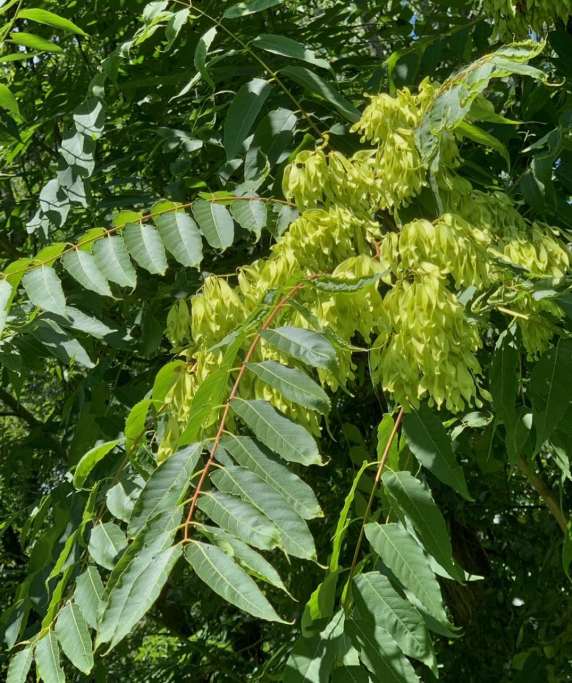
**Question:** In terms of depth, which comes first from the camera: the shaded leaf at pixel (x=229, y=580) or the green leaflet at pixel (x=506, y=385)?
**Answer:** the shaded leaf

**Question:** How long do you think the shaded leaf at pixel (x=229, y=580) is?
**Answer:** 9.7 cm

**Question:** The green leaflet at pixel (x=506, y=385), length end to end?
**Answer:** 12.8 cm

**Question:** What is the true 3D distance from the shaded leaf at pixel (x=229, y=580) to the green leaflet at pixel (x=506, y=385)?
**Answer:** 36.6 cm

